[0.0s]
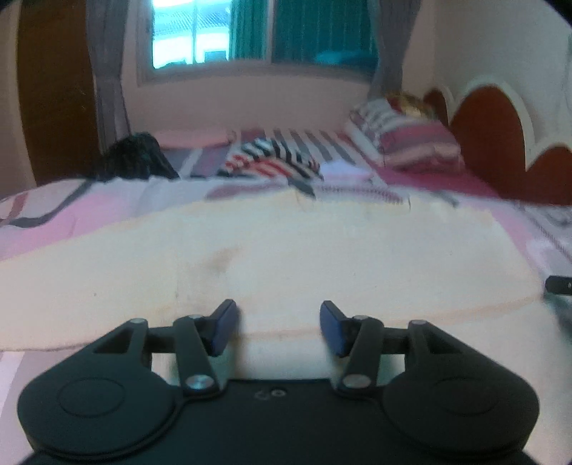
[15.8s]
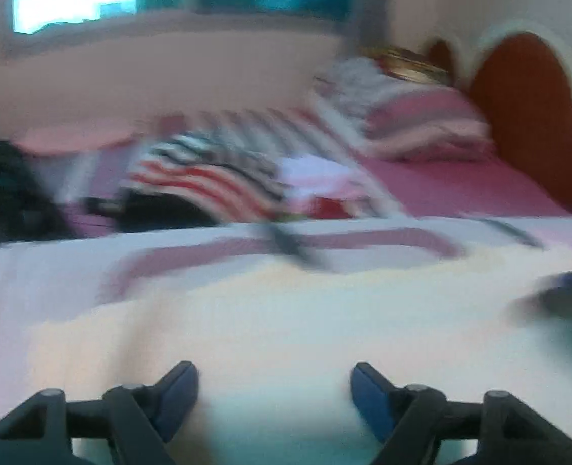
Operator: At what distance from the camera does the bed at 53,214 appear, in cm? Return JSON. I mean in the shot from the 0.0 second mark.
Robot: {"value_cm": 24.9}
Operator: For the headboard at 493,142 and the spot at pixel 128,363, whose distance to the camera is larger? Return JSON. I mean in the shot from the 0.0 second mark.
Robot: {"value": "headboard at 493,142"}
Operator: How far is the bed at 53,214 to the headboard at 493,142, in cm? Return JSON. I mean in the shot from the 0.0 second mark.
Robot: {"value_cm": 170.2}
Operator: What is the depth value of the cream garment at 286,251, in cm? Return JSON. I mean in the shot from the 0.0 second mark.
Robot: {"value_cm": 22.2}
